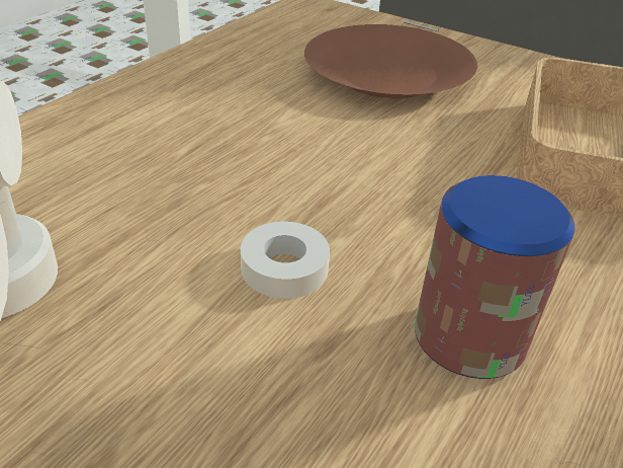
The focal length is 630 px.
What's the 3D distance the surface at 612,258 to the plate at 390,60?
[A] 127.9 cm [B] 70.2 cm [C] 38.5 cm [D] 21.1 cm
[C] 38.5 cm
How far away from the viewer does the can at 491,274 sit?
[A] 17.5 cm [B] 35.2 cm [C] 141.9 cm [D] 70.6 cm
[B] 35.2 cm
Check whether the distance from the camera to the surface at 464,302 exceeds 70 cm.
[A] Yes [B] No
[B] No
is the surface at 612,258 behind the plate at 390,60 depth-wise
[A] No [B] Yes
[A] No
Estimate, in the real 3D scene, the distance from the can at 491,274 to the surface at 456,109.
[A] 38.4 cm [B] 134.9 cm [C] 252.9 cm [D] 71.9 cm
[A] 38.4 cm
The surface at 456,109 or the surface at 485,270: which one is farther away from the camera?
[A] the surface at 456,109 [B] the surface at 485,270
[A] the surface at 456,109
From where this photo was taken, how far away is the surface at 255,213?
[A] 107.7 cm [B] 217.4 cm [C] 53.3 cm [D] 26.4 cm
[C] 53.3 cm
